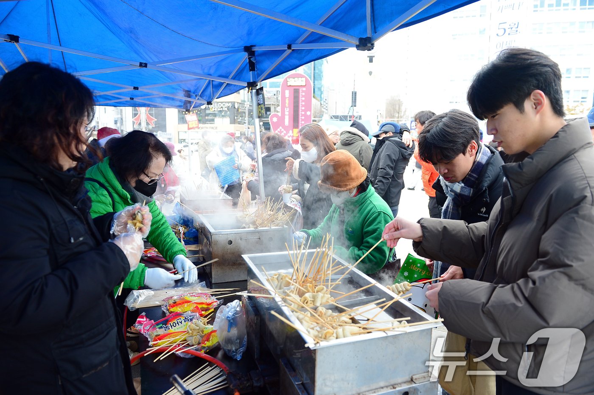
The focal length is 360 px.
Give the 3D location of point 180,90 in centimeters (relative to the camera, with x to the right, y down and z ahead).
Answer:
(-214, -195, 651)

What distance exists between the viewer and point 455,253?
73.2 inches

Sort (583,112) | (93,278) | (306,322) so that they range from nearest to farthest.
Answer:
1. (93,278)
2. (306,322)
3. (583,112)

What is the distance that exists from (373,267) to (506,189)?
1.18m

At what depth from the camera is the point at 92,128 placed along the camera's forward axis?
1463mm

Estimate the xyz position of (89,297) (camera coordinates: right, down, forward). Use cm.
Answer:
(-66, 32, 114)

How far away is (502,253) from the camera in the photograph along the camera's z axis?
1.34m

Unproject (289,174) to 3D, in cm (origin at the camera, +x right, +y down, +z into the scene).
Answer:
(-12, -36, 560)

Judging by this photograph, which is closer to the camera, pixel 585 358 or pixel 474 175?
pixel 585 358

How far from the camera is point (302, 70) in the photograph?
47.1 m

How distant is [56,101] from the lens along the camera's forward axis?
45.4 inches

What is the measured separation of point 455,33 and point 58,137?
5632 centimetres

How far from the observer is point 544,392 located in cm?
122

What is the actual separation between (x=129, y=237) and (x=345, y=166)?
1.58 m

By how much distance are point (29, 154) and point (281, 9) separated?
2.14m

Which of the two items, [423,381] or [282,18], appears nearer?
[423,381]

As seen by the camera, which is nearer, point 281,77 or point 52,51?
point 52,51

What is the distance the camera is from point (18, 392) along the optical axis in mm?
1160

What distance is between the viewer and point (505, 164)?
1.37 meters

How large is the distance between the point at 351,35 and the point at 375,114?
67.9 ft

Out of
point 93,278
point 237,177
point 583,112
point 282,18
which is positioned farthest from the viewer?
point 583,112

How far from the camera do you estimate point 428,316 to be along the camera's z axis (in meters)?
1.37

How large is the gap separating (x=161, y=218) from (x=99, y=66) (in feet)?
11.5
